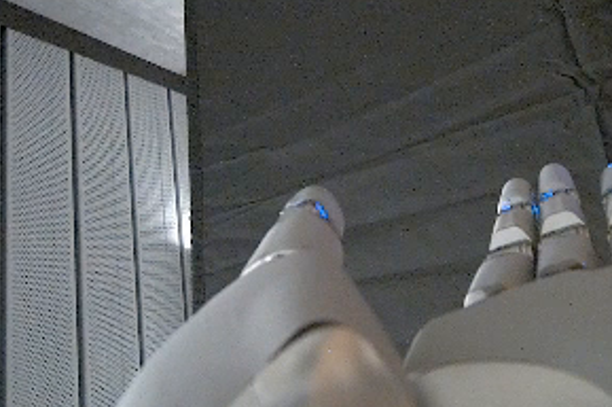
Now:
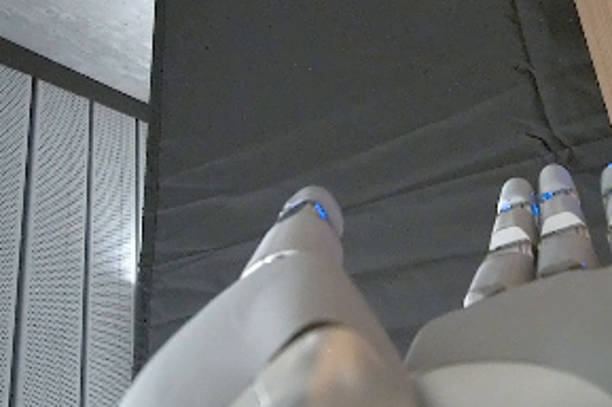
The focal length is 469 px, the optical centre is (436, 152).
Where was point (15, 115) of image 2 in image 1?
[58, 89]
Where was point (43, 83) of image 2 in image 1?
[80, 57]
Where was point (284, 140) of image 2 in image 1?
[318, 94]
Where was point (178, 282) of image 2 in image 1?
[228, 233]
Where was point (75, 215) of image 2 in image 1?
[120, 181]
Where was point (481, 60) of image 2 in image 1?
[509, 2]
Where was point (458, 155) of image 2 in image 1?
[489, 98]
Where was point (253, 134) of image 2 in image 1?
[287, 90]
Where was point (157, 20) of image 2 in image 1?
out of view
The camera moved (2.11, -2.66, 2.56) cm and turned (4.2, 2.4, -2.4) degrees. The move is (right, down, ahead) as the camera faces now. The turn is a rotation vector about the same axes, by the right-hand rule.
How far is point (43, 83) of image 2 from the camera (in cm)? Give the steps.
Match in image 1: (80, 57)
Lens distortion: small, but non-square pixels can throw off triangulation
Estimated depth ≈ 150.8 cm
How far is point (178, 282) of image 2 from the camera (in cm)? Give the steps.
Match in image 1: (228, 233)
Lens distortion: small, but non-square pixels can throw off triangulation
Estimated depth ≈ 84.9 cm
